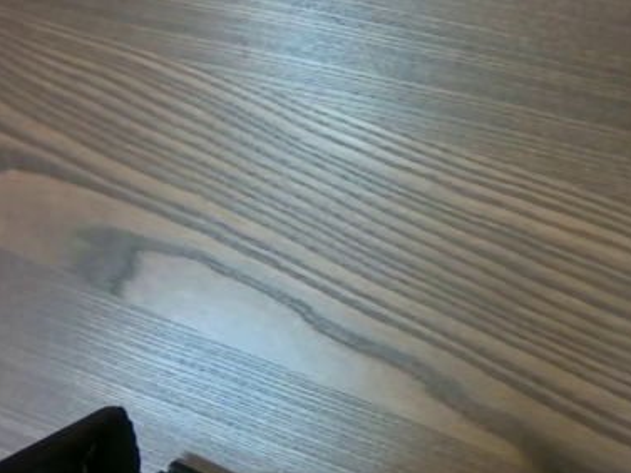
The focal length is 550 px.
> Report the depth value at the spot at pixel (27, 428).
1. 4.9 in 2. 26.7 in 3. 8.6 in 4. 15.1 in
4
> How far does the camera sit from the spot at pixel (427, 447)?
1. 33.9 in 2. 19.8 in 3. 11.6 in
3
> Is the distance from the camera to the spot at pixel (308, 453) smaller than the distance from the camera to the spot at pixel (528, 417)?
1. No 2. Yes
1
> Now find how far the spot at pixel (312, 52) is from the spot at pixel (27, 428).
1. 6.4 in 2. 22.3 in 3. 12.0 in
3
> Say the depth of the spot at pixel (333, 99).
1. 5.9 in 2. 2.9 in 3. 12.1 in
3
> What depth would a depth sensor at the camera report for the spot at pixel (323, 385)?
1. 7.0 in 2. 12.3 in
2
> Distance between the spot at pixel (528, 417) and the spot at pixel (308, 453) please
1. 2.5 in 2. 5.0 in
2
